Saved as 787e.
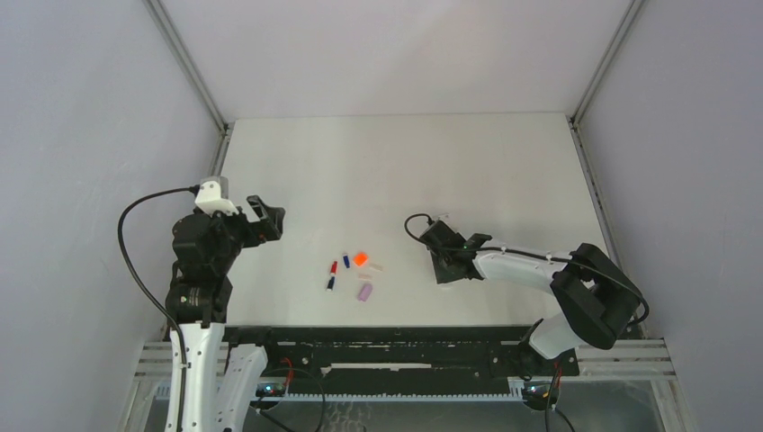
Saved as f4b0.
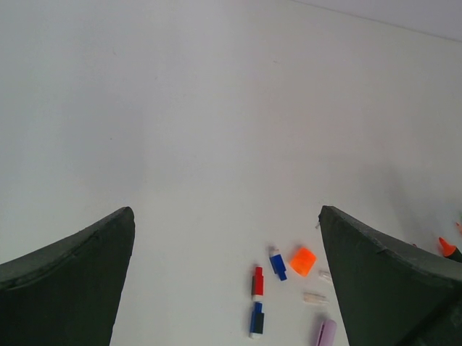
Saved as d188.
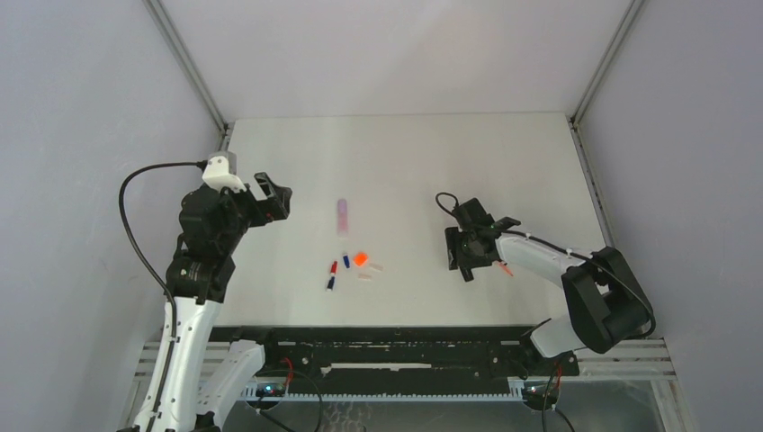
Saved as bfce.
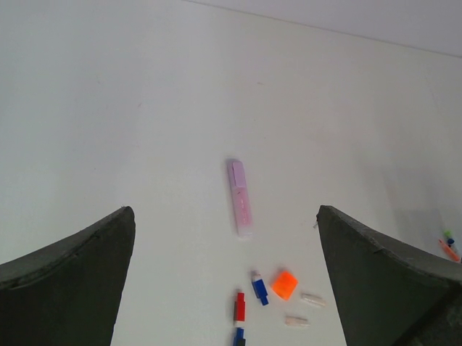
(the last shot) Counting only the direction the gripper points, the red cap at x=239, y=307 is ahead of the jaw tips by 42 mm.
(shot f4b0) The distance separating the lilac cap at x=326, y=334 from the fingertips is 334 mm.
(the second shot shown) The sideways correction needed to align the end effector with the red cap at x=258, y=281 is 36 mm to the right.
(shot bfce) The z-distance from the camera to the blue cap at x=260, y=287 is 418 mm.
